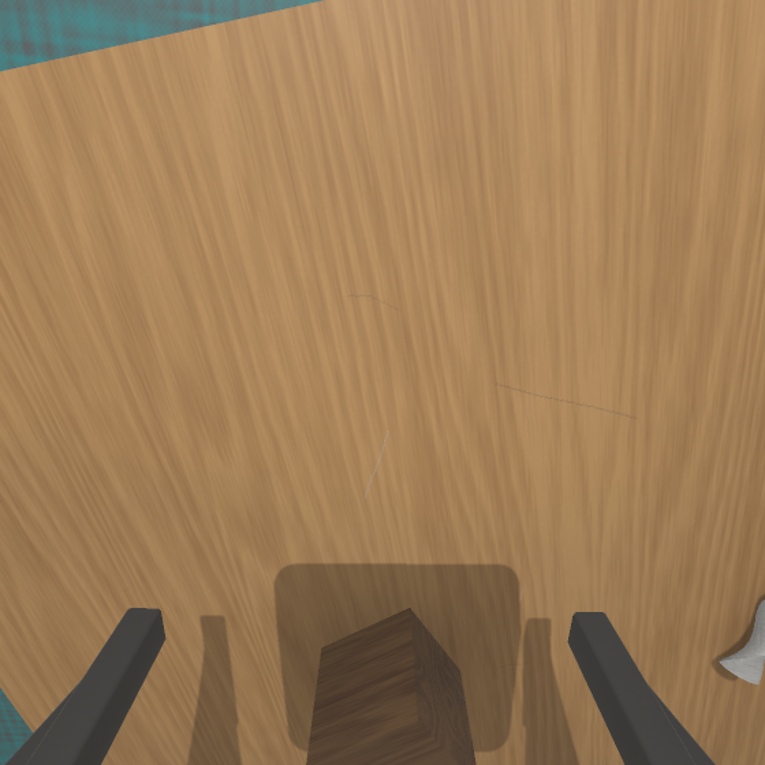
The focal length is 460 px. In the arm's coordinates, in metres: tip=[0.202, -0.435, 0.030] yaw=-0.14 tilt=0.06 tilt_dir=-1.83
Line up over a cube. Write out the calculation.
Cube: pixel (390, 700)
Spot straight below the gripper: (371, 529)
Error right in the image ~ 0.007 m
Error up in the image ~ -0.035 m
Image right, in the arm's axes = (cos(yaw), sin(yaw)) = (cos(-0.14), sin(-0.14)) = (0.990, -0.140)
Image up, in the arm's axes = (-sin(yaw), cos(yaw)) = (0.140, 0.990)
Move = error right * image right + error up * image up = 0.007 * (0.990, -0.140) + (-0.035) * (0.140, 0.990) = (0.002, -0.036) m
Target = tip + move = (0.202, -0.435) + (0.002, -0.036) = (0.204, -0.471) m
Length of the move = sqrt(0.002**2 + (-0.036)**2) = 0.036 m
Lined up before moving (within 0.02 m)? 0.036 >= 0.02, so no
